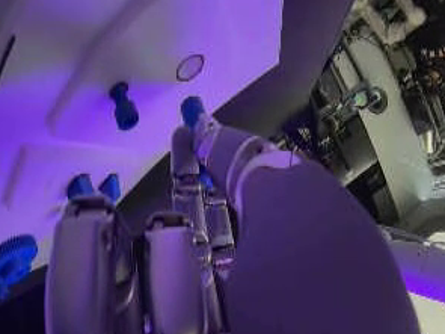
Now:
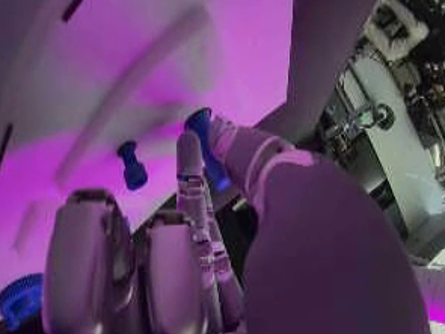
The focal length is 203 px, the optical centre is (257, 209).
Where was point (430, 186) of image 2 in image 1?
[421, 172]
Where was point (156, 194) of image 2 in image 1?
[146, 152]
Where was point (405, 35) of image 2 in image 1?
[402, 19]
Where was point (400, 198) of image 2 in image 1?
[391, 182]
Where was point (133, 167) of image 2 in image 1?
[124, 105]
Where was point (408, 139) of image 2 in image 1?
[401, 124]
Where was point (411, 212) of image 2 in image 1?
[401, 197]
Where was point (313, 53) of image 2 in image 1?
[306, 16]
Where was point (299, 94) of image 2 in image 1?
[292, 59]
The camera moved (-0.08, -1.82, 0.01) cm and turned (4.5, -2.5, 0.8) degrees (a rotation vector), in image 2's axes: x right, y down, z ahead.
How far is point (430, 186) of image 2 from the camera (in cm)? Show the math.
In image 1: (421, 172)
Lens distortion: too large to triangulate
Estimated depth ≈ 240.1 cm
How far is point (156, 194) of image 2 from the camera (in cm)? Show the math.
In image 1: (146, 152)
Lens distortion: too large to triangulate
Estimated depth ≈ 19.8 cm
